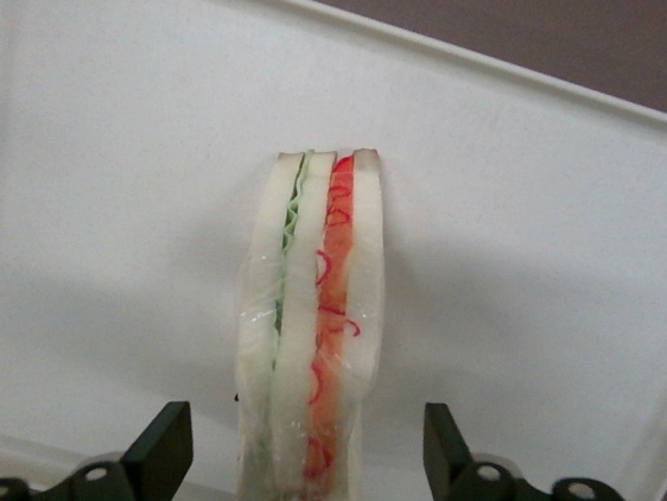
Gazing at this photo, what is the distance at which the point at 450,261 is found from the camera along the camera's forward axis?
0.22 meters

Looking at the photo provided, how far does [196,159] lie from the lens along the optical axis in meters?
0.22

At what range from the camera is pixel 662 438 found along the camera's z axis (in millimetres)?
231

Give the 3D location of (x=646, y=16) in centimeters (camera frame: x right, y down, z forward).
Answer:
(13.3, -10.0, 19.6)

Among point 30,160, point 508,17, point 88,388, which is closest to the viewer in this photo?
point 508,17

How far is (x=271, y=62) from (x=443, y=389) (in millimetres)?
178

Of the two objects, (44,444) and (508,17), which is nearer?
(508,17)

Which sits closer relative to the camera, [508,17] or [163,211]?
[508,17]

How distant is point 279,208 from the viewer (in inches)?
7.26

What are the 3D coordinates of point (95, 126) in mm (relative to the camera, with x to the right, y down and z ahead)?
(-109, -57, 215)

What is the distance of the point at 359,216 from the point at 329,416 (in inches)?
2.96

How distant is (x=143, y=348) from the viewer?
236 mm

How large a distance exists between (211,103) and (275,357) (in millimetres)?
125

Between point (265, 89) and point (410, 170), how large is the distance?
7.4 cm

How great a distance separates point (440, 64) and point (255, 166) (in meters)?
0.09

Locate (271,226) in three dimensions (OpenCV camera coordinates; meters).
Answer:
(-0.024, -0.009, 0.178)

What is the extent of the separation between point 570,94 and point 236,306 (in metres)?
0.18

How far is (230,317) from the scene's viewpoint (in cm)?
23.0

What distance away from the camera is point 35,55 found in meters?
0.21

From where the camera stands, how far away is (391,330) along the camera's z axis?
227 mm

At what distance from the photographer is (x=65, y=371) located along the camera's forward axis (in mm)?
240

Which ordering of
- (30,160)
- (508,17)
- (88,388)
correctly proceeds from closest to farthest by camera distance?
(508,17) → (30,160) → (88,388)
